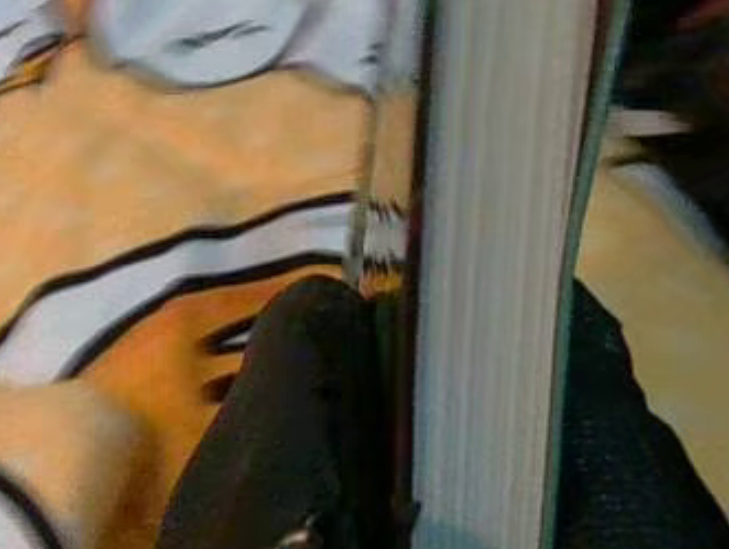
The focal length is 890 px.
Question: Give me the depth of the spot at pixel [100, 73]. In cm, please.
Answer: Roughly 40.0 cm from the viewpoint.

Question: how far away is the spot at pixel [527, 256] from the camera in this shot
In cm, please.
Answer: Maybe 6.1 cm.

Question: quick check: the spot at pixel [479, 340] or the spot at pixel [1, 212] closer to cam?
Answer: It's the spot at pixel [479, 340].

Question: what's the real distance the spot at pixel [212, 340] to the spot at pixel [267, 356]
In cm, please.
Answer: 19.7 cm

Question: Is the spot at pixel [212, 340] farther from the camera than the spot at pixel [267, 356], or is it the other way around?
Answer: I think the spot at pixel [212, 340].

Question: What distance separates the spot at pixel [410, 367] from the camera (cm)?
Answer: About 6.3 cm from the camera.

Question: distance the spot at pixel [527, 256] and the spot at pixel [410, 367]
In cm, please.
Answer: I'd say 1.1 cm.

